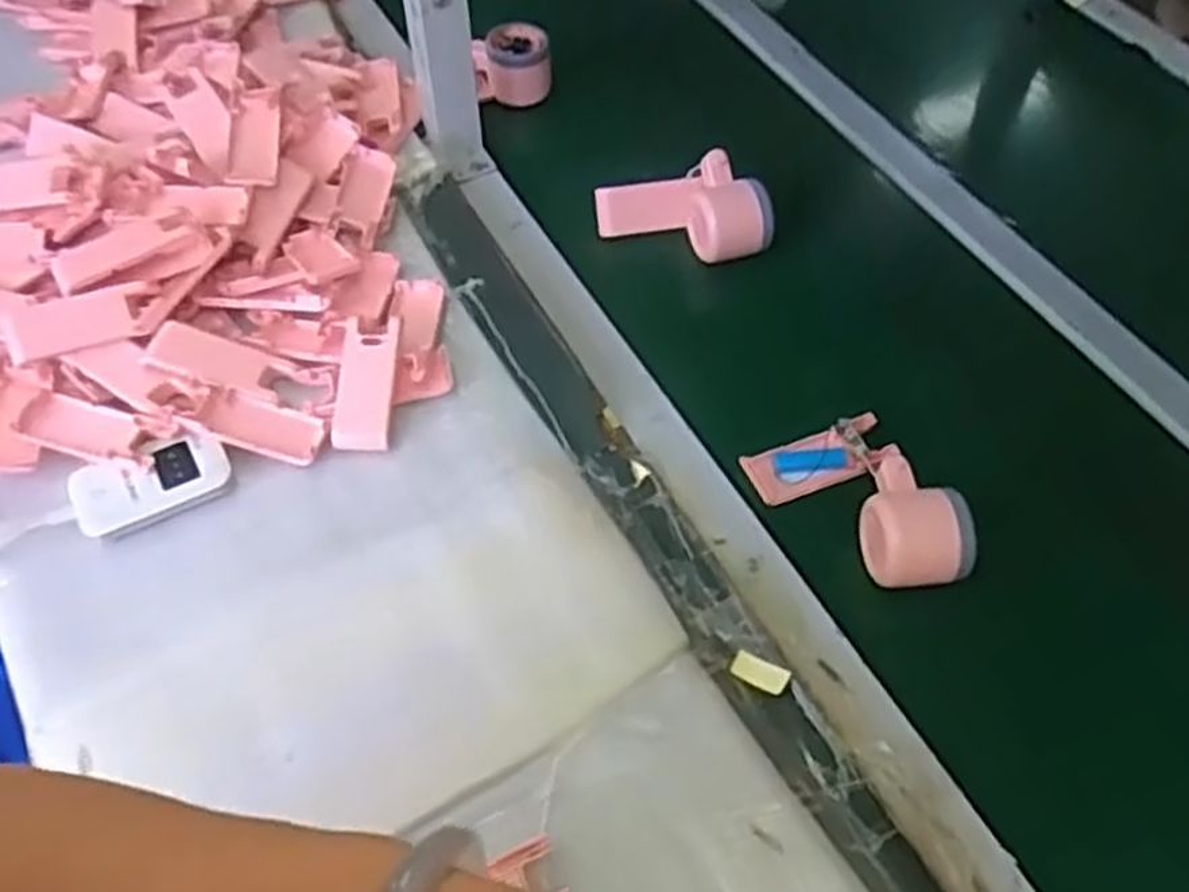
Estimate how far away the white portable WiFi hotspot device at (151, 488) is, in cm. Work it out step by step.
Edges: (73, 510), (228, 457)
True size: about 10.7 cm
Size in the image = sqrt((228 - 73)^2 + (510 - 457)^2) = 164 px
Focal length: about 990 px
Distance from the camera = focal length * true size / size in the image = 990 * 10.7 / 164 = 64.6 cm
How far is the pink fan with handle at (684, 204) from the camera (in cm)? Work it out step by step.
Edges: (600, 237), (760, 182)
True size: about 13.4 cm
Size in the image = sqrt((760 - 600)^2 + (237 - 182)^2) = 169 px
Distance from the camera = focal length * true size / size in the image = 990 * 13.4 / 169 = 78.5 cm
